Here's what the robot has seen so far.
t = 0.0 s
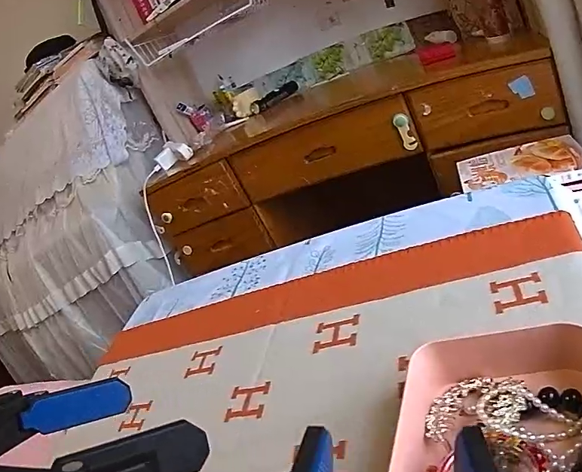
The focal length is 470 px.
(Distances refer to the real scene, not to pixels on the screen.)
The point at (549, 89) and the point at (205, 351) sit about 853 mm from each other.
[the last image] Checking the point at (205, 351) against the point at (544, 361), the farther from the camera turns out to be the point at (205, 351).
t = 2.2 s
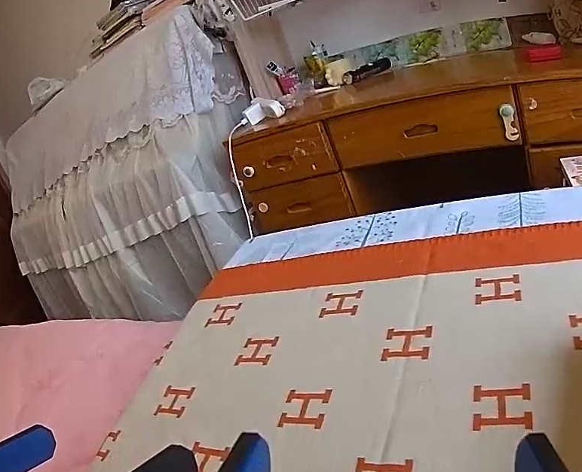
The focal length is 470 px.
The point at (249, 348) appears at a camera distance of 508 mm.
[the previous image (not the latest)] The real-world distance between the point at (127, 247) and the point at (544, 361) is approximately 1372 mm.
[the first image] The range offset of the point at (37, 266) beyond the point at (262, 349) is 1140 mm.
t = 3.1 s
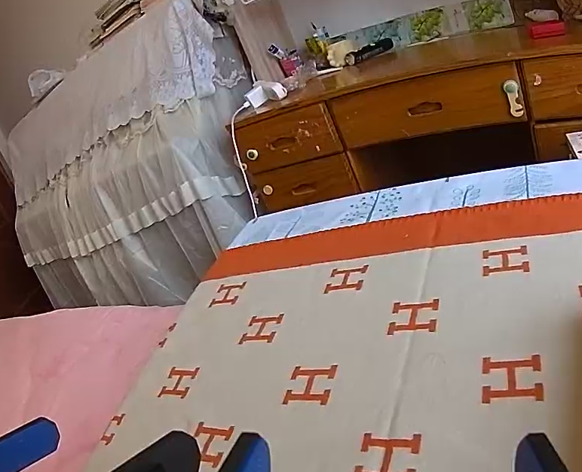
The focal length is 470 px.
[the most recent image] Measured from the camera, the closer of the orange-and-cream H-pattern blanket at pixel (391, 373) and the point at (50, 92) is the orange-and-cream H-pattern blanket at pixel (391, 373).
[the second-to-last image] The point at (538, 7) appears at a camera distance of 1211 mm.
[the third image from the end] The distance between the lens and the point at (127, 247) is 1445 mm.
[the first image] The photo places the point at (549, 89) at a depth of 848 mm.
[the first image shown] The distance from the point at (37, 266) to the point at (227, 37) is 1093 mm.
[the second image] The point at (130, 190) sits 1549 mm from the camera.
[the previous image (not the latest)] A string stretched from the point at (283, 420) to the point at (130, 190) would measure 1328 mm.
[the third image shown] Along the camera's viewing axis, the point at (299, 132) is 1277 mm out.
